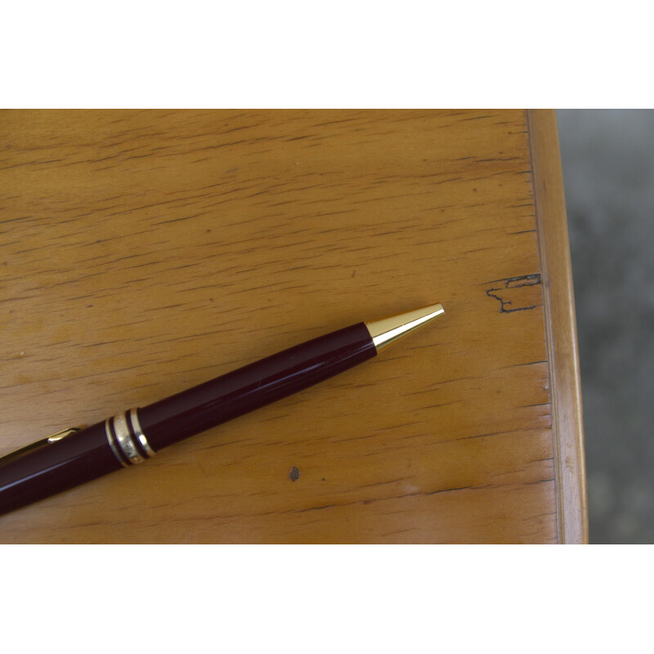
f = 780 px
Question: depth from camera for the gold pen tip at (401, 324)
A: 283 mm
B: 169 mm
Answer: B

Question: how far away is the gold band on pen at (127, 438) from the camera in this shot
A: 116 mm
B: 168 mm
Answer: B

Question: Distance of the burgundy pen barrel at (255, 385) from the lens?
A: 82 mm
B: 167 mm
Answer: B

Question: Report the depth value at the surface at (338, 327).
A: 81 mm
B: 38 mm
C: 372 mm
D: 174 mm
Answer: D

Question: depth of the surface at (302, 294)
A: 512 mm
B: 299 mm
C: 175 mm
Answer: C

Question: How far is the surface at (241, 242) from me, looking through this camera?
A: 275 mm
B: 662 mm
C: 427 mm
D: 177 mm
Answer: D

Question: Length of the straight line joining the burgundy pen barrel at (255, 385) and the gold pen tip at (401, 324)?
A: 34 mm
B: 16 mm
Answer: A

